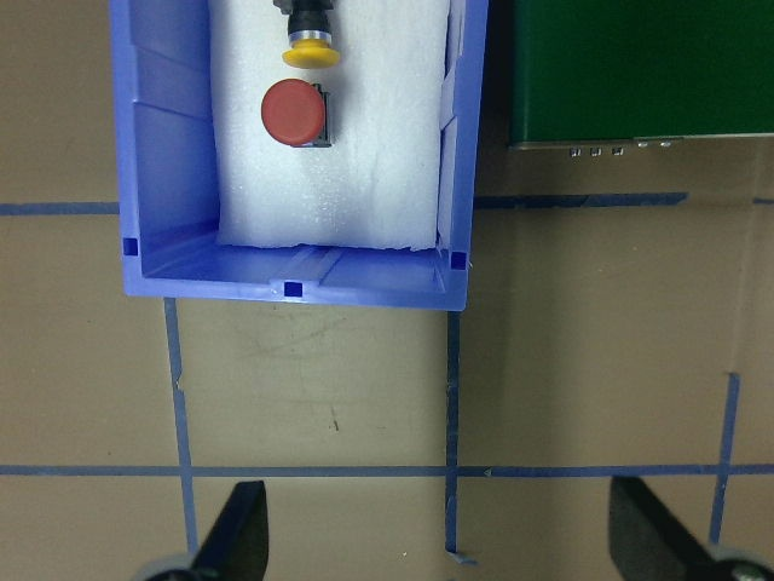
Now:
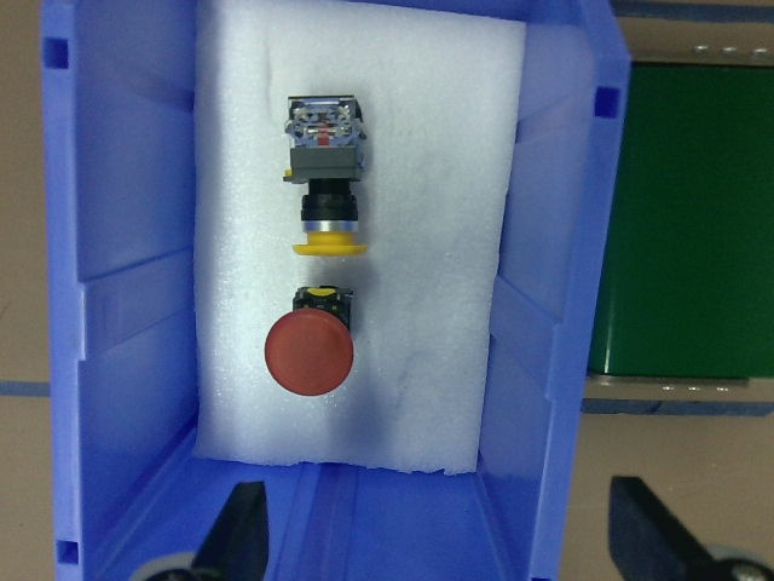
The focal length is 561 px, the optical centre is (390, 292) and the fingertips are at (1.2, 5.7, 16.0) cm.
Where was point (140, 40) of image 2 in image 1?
out of view
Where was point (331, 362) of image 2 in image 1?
[308, 116]
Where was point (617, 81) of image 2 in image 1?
out of view
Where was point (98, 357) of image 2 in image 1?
[146, 110]
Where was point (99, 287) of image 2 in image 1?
[145, 57]
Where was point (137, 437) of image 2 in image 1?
[174, 198]
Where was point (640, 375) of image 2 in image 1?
[551, 140]
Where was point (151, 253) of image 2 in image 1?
[179, 58]
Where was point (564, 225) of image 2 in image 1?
out of view
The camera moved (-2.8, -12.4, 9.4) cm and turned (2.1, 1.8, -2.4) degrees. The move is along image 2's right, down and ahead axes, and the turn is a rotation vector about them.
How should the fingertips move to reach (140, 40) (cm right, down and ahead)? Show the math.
Same point in image 1: out of view, so can't triangulate
Estimated depth ≈ 23.6 cm
Right of the camera = (x - centre x) * depth / focal length = (140 - 390) * 23.6 / 561 = -10.5 cm
Down from the camera = (y - centre y) * depth / focal length = (40 - 292) * 23.6 / 561 = -10.6 cm
From the fingertips = (right, down, depth) - fingertips = (-10.5, -10.6, 23.6) - (1.2, 5.7, 16.0) = (-11.7, -16.3, 7.6) cm
Between the fingers? no
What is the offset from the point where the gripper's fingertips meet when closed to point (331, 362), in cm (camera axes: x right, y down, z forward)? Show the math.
Same point in image 1: (308, 116)
Lens distortion: small
With the camera's turn undone = (308, 116) rotated by (-2.1, -1.8, 2.4) degrees = (298, 134)
Shift in y = 134 - 362 = -228 px
Pixels from centre = 134 - 292 = -158 px
Depth = (focal length * move down - pixels from centre * move ahead) / shift = (561 * (-12.4) - (-158) * 9.4) / (-228) = (-6956.4 - (-1485.2)) / (-228) = -5471.2 / (-228) = 24.0 cm
Right of the camera = (x - centre x) * depth / focal length = (331 - 390) * 24.0 / 561 = -2.5 cm
Down from the camera = (y - centre y) * depth / focal length = (362 - 292) * 24.0 / 561 = 3.0 cm
From the fingertips = (right, down, depth) - fingertips = (-2.5, 3.0, 24.0) - (1.2, 5.7, 16.0) = (-3.7, -2.7, 8.0) cm
Between the fingers? no
